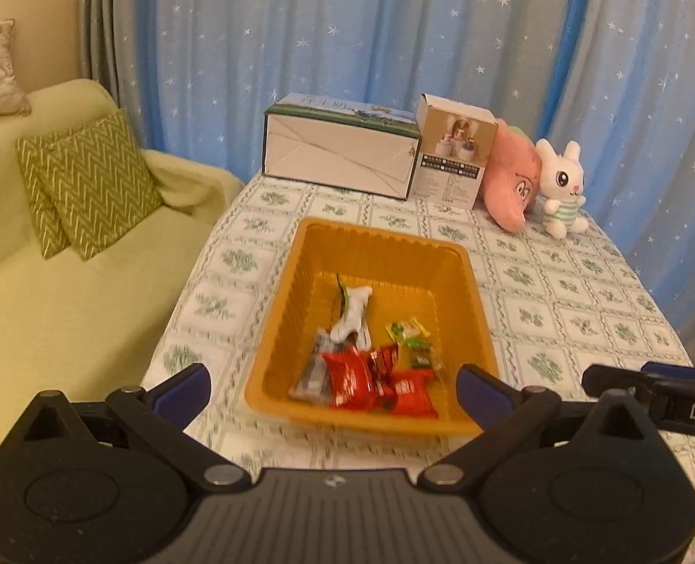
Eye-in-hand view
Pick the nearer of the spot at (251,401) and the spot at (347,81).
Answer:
spot at (251,401)
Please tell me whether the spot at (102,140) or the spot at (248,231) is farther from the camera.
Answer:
spot at (102,140)
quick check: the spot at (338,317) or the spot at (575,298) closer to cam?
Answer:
spot at (338,317)
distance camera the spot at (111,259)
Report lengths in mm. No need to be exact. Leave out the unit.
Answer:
908
